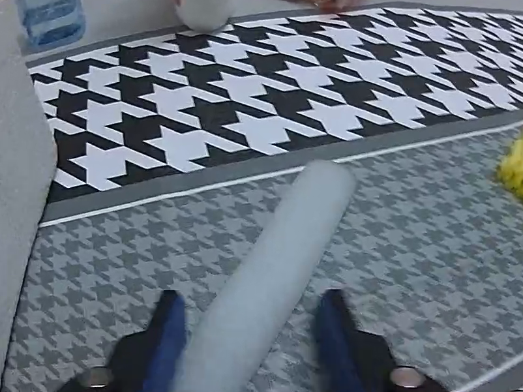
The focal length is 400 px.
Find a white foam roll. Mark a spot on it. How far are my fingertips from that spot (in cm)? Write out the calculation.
Where the fingertips would meet: pixel (249, 301), depth ~ 13.1 cm
White foam roll: pixel (234, 336), depth ~ 11.4 cm
Ahead = object depth - fingertip depth = 11.4 - 13.1 = -1.7 cm
Right of the fingertips ~ -0.4 cm
Down from the fingertips ~ 0.7 cm
Total distance = sqrt(ahead**2 + right**2 + down**2) = sqrt((-1.7)**2 + (-0.4)**2 + 0.7**2) = 1.9 cm
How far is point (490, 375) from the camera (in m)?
0.110
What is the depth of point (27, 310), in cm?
12.6
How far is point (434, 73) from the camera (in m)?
0.210
